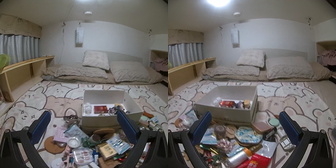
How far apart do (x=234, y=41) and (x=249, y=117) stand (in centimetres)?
122.7

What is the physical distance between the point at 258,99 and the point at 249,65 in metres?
0.642

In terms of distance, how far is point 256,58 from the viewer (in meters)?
1.085

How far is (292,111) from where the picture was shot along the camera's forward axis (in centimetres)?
42.1

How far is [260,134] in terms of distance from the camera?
254mm

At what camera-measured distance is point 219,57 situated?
4.568ft

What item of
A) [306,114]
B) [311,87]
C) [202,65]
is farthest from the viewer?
[202,65]

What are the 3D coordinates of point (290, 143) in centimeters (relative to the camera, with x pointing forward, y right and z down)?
(21.2, 15.4, 22.0)

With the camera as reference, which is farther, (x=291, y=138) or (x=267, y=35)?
(x=267, y=35)

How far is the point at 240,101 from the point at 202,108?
0.211m

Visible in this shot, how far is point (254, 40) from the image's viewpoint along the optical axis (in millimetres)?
1201

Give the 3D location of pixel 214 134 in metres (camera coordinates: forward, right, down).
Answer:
(0.242, -0.145, 0.196)

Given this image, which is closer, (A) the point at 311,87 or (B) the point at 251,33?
(A) the point at 311,87

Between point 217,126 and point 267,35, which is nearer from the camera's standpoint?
point 217,126

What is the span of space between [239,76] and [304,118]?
0.835 metres

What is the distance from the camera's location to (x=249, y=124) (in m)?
0.303

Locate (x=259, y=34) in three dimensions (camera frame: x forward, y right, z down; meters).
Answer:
(1.153, 0.134, -0.830)

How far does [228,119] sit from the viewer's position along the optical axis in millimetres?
317

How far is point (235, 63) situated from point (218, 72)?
31.4 centimetres

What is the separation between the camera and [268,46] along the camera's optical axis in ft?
3.971

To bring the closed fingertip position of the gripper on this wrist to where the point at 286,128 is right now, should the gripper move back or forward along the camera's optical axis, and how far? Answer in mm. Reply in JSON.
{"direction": "back", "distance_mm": 46}

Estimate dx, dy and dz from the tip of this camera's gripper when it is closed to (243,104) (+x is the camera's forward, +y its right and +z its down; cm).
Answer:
(30.9, -3.8, 6.9)

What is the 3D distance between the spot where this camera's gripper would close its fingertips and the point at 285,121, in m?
0.066

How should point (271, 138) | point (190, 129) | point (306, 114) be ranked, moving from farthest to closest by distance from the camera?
point (306, 114)
point (271, 138)
point (190, 129)

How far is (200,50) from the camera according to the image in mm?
1277

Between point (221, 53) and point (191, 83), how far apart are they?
0.782 meters

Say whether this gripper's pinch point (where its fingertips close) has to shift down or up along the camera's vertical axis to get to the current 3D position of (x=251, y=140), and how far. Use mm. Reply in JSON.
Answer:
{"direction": "down", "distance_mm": 152}
